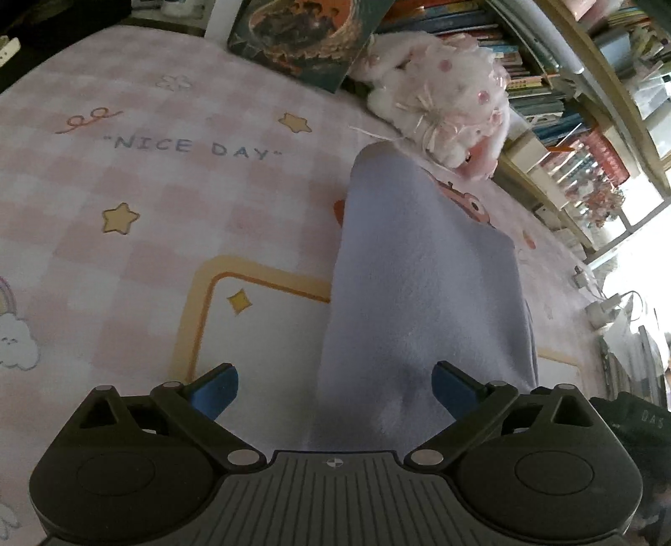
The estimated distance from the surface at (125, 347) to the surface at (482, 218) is 40.9 cm.
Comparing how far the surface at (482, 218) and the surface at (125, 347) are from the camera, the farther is the surface at (482, 218).
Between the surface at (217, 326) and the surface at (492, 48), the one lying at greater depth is the surface at (492, 48).
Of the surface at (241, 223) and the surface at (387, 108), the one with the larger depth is the surface at (387, 108).
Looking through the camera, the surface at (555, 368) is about 31.4 cm away.
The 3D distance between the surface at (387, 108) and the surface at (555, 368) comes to 39.2 cm.
